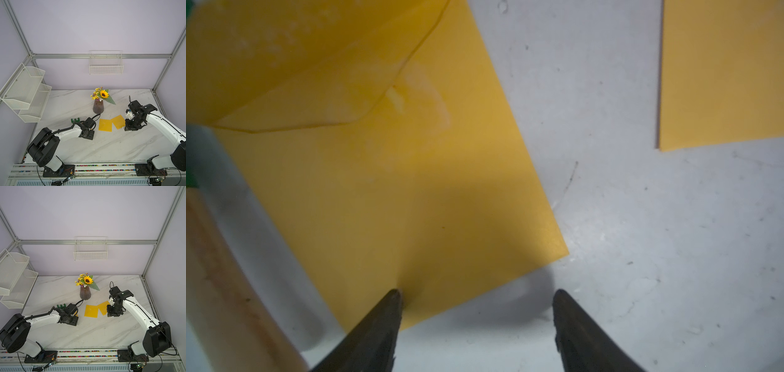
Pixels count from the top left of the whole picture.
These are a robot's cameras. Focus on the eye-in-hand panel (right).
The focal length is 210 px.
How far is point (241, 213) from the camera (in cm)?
8.9
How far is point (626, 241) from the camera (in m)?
0.094
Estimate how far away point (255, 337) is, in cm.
7.8
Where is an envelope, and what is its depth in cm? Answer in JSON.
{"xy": [379, 177], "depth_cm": 8.7}
